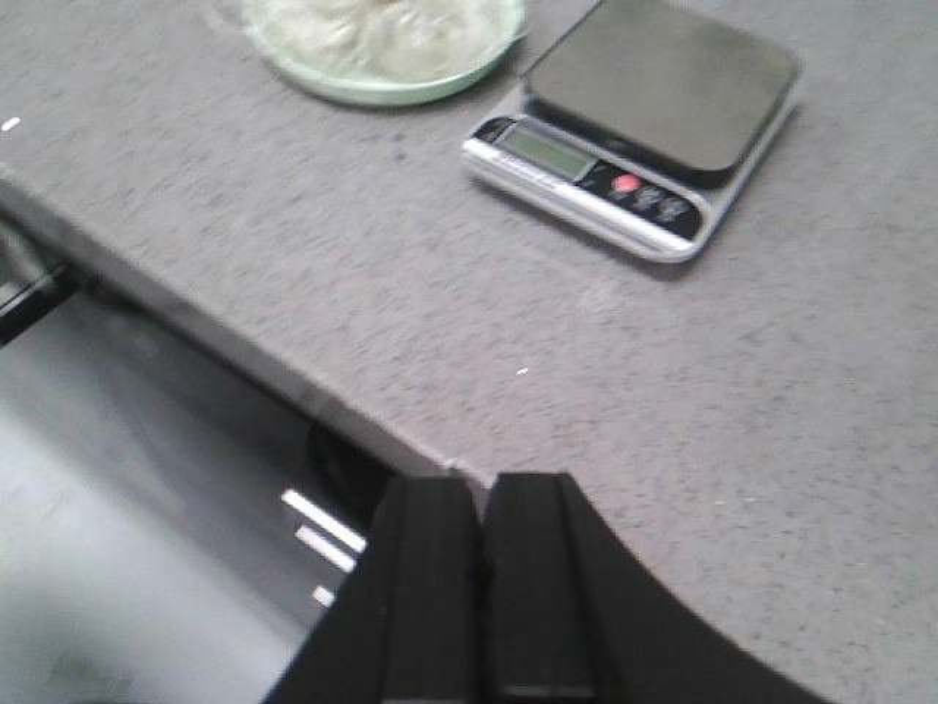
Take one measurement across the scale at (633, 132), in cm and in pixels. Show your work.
Real size ≈ 14.1 cm
Edges: (535, 65), (750, 172)
Size in the image = √((750 − 535)² + (172 − 65)²) = 240 px
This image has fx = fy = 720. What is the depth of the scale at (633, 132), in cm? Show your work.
Depth = focal length × real size ÷ size in the image = 720 × 14.1 ÷ 240 = 42.3 cm
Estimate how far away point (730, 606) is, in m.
0.29
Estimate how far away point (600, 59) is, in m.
0.45
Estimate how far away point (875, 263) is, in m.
0.41
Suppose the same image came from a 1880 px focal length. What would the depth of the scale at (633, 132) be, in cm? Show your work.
Depth = focal length × real size ÷ size in the image = 1880 × 14.1 ÷ 240 = 110.5 cm
